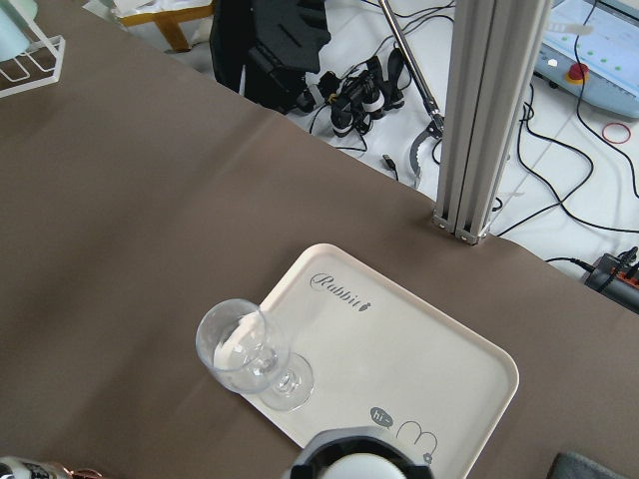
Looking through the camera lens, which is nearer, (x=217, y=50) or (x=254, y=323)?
(x=254, y=323)

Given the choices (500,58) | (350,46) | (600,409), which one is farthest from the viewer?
(350,46)

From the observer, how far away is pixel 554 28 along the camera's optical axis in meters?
0.853

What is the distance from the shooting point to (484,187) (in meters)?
0.491

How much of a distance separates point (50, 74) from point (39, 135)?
165mm

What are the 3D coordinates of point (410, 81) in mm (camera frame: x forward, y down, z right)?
(890, -302, 174)

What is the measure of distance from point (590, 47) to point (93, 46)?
96.5 centimetres

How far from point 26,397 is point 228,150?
0.453m

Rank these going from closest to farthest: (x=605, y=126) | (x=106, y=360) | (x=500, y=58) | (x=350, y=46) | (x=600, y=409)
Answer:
1. (x=500, y=58)
2. (x=600, y=409)
3. (x=106, y=360)
4. (x=605, y=126)
5. (x=350, y=46)

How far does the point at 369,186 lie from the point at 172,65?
1.593ft

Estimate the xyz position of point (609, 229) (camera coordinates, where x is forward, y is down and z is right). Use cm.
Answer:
(68.8, -1.3, 43.2)

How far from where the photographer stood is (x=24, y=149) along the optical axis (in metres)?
0.845

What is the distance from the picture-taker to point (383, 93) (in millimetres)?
809

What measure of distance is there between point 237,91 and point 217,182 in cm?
26.5

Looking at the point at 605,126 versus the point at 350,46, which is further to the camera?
the point at 350,46

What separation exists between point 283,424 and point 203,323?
20.5cm

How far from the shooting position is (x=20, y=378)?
625 millimetres

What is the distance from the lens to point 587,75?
79.0 cm

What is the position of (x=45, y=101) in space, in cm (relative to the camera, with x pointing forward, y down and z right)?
(90.1, -26.8, -53.9)

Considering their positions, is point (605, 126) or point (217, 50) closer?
point (605, 126)

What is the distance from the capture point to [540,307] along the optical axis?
54.9 centimetres

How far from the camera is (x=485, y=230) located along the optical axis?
0.584 m

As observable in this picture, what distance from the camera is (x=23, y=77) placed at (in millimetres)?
946
